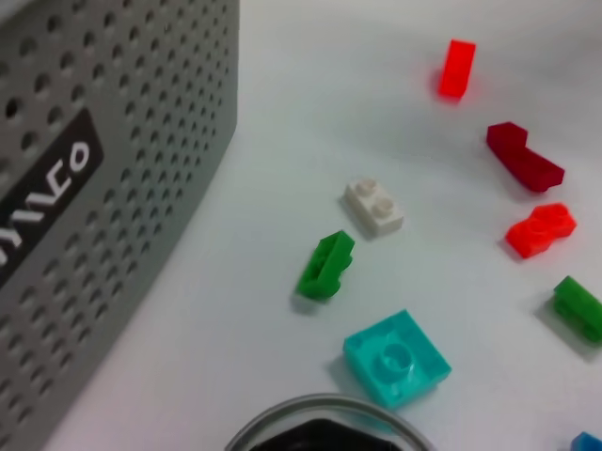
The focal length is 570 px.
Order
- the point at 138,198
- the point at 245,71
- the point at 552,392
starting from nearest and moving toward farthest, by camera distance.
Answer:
the point at 138,198 → the point at 552,392 → the point at 245,71

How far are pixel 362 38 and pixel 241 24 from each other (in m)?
0.084

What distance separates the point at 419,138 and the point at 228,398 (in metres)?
0.188

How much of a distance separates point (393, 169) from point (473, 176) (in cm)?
4.4

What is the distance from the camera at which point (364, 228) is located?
0.947 feet

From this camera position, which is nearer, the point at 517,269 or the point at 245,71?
the point at 517,269

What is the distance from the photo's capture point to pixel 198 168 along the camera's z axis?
259 millimetres

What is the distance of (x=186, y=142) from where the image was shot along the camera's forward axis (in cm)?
23.4

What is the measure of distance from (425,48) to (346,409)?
26.5 cm

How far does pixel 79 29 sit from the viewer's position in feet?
0.476

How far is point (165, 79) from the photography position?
0.653 feet

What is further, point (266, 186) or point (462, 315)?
point (266, 186)

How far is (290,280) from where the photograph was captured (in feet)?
0.872

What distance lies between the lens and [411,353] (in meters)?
0.233

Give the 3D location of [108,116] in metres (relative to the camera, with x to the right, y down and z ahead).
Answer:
(-0.055, -0.033, 0.170)

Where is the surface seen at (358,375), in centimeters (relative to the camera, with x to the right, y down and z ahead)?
(2.6, 6.0, 23.5)

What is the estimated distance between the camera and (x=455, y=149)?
330mm

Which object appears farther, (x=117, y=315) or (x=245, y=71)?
(x=245, y=71)

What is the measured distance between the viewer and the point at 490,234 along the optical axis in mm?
292

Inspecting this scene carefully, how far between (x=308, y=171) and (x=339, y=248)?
2.64 inches

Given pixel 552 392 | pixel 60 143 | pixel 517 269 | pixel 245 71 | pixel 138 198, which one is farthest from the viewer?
pixel 245 71

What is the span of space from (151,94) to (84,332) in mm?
84

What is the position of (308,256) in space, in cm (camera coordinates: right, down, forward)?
(0.7, 1.3, 27.5)
